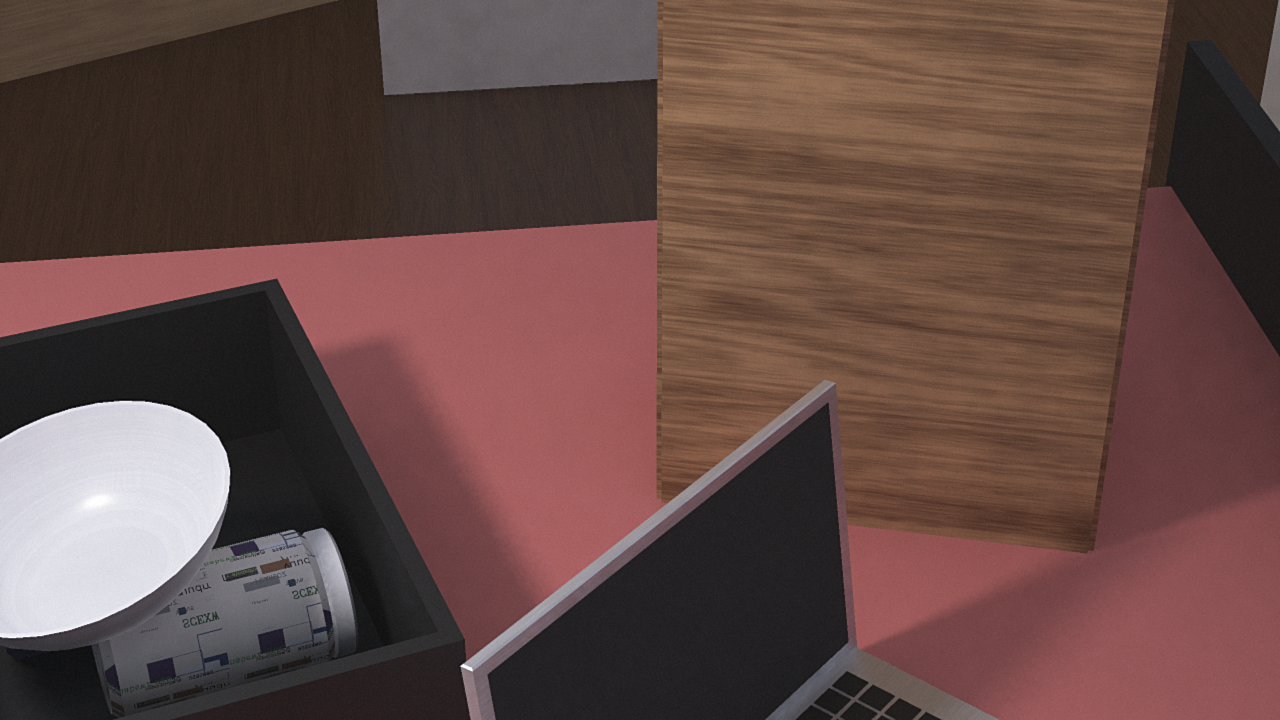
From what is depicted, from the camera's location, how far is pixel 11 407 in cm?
147.8

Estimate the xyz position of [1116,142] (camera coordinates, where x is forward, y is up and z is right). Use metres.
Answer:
(1.289, 0.127, 0.278)

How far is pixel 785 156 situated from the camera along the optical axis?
1.337 m

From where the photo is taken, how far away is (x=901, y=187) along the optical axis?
4.375ft

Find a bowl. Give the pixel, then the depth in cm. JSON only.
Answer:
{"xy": [103, 520], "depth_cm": 133.2}

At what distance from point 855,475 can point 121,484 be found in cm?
47.3

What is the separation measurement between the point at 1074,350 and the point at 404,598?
17.36 inches

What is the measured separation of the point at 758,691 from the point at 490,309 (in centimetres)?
51.0

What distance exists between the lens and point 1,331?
168.1 centimetres

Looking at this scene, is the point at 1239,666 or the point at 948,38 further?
the point at 1239,666

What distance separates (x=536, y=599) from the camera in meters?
1.424

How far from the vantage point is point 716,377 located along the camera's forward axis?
1439 mm

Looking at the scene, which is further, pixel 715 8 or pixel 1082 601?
pixel 1082 601

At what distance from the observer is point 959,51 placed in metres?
1.276

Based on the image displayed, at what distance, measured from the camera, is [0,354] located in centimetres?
145.3

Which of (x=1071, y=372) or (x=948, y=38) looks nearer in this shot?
(x=948, y=38)

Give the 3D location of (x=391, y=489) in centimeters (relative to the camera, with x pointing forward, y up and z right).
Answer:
(151.9, -8.9, -17.1)

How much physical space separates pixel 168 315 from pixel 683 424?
1.162ft
